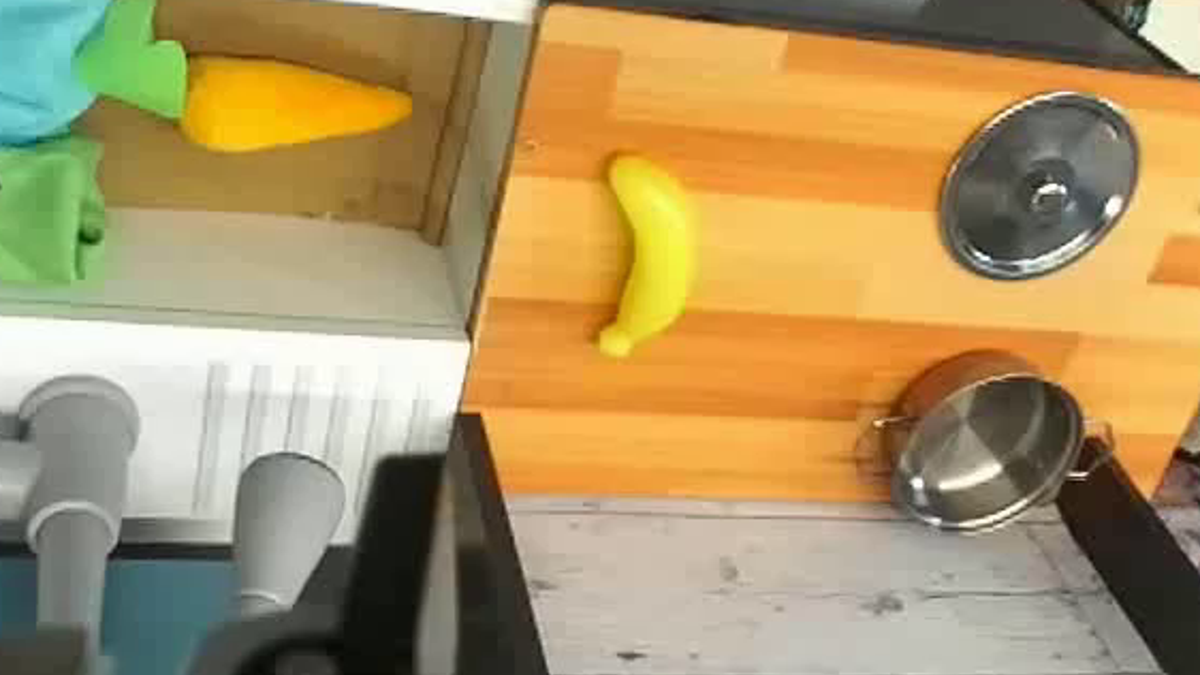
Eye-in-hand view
Give me the width of the round silver metal lid at (1038, 184), please.
A: 1.0 centimetres B: 9.5 centimetres C: 4.4 centimetres D: 2.1 centimetres
B: 9.5 centimetres

What's the distance from my viewpoint to the round silver metal lid at (1038, 184)?
A: 49.9 centimetres B: 71.0 centimetres
B: 71.0 centimetres

Please report the distance between the lens and the banana at (650, 195).
A: 44.6 centimetres B: 20.7 centimetres C: 30.4 centimetres D: 65.4 centimetres
D: 65.4 centimetres

